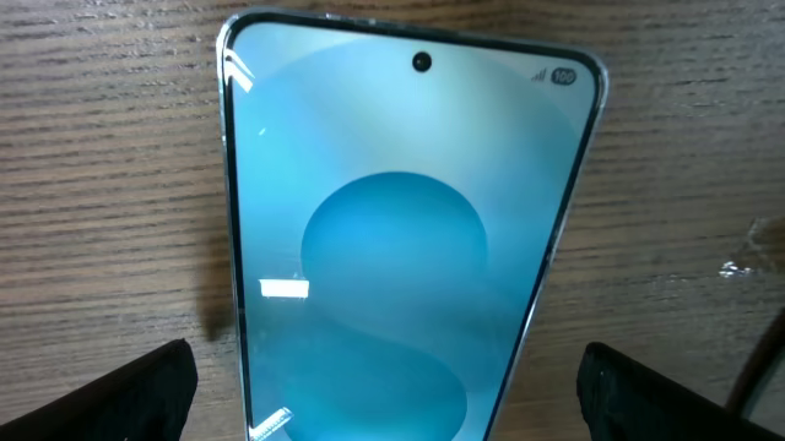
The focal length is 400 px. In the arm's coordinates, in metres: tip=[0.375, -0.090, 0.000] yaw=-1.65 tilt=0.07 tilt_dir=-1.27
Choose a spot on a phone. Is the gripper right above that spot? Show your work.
Phone: at (407, 130)
Going straight down, the gripper lands at: (388, 345)
Gap right in the image ≈ 0.004 m
Gap up in the image ≈ 0.054 m
Image right, in the arm's axes = (cos(yaw), sin(yaw)) = (cos(-1.65), sin(-1.65)) = (-0.079, -0.997)
Image up, in the arm's axes = (-sin(yaw), cos(yaw)) = (0.997, -0.079)
Move = gap right · image right + gap up · image up = 0.004 · (-0.079, -0.997) + 0.054 · (0.997, -0.079) = (0.054, -0.008) m
Goal = tip + move = (0.375, -0.090) + (0.054, -0.008) = (0.429, -0.098) m
Length of the move = √(0.054² + (-0.008)²) = 0.055 m
Lined up (within 0.02 m)? 0.055 ≥ 0.02, so no
